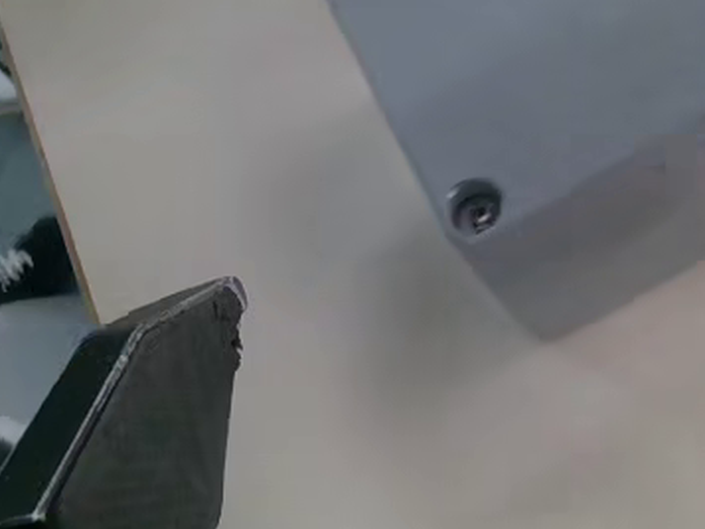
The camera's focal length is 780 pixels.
<question>What's the as-the-crow-flies distance from pixel <372, 516> to pixel <206, 291>, in centimeters? Use a full sentence.</question>
<answer>From pixel <372, 516> to pixel <206, 291> it is 5.6 centimeters.</answer>
<question>What's the as-the-crow-flies distance from pixel <467, 456> to pixel <170, 233>, in centimeters? Use a full sentence.</question>
<answer>From pixel <467, 456> to pixel <170, 233> it is 8.3 centimeters.</answer>
<question>What's the as-the-crow-flies distance from pixel <599, 180> to pixel <644, 383>, in centimeters? Use a full sentence.</question>
<answer>From pixel <599, 180> to pixel <644, 383> it is 5.6 centimeters.</answer>
<question>closer one? pixel <372, 516> / pixel <170, 233>
Use a full sentence.</question>
<answer>In this photo, of pixel <372, 516> and pixel <170, 233>, the one closer to the camera is pixel <372, 516>.</answer>
<question>Camera distance of pixel <206, 291>, in centimeters? Use a full sentence.</question>
<answer>Looking through the camera, pixel <206, 291> is about 10.7 centimeters away.</answer>
<question>Which is closest to the camera between pixel <164, 431> and pixel <644, 383>? Use a full sentence.</question>
<answer>Of pixel <164, 431> and pixel <644, 383>, the one in front from the camera's view is pixel <164, 431>.</answer>
